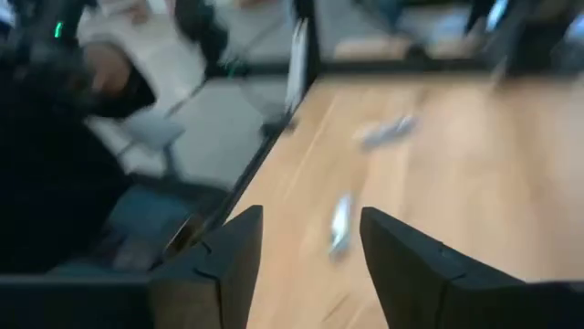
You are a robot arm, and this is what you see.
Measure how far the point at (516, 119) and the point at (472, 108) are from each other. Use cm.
About 5.8 centimetres
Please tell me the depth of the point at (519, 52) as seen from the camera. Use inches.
About 18.1 inches
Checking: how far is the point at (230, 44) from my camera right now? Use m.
About 0.679 metres
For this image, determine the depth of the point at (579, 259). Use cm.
About 25.2 centimetres
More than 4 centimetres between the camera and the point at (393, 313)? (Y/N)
Y
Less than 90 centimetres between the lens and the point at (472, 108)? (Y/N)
Y
